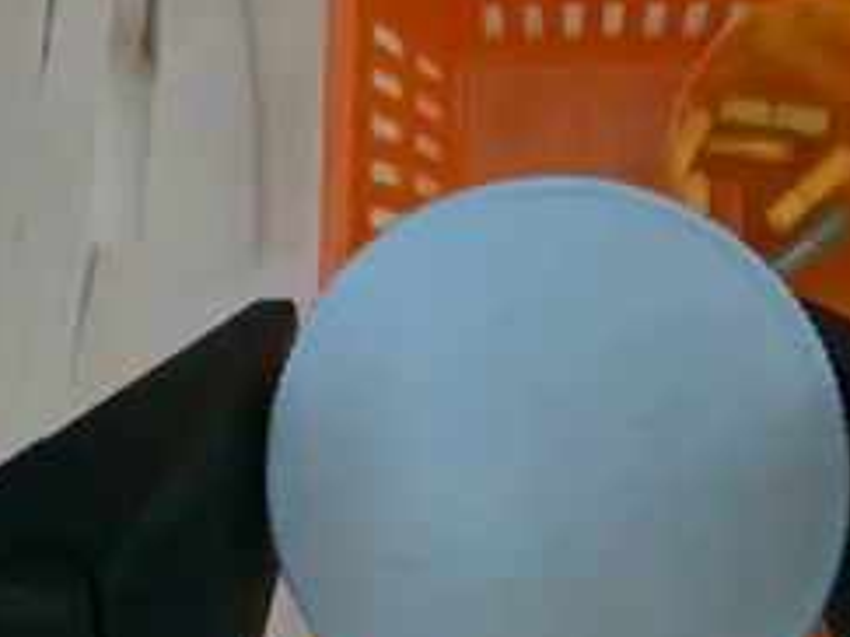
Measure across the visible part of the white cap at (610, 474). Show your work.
True size ≈ 4.4 cm
Opposite edges: (271, 474), (848, 474)
Size in the image = 848 - 271 = 577 px
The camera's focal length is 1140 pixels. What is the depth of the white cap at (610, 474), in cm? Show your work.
Depth = focal length · true size / size in the image = 1140 · 4.4 / 577 = 8.7 cm
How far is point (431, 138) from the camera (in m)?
0.20
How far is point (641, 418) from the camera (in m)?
0.08
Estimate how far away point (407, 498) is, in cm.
8.4
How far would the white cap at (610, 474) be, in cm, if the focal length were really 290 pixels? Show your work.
Depth = focal length · true size / size in the image = 290 · 4.4 / 577 = 2.2 cm
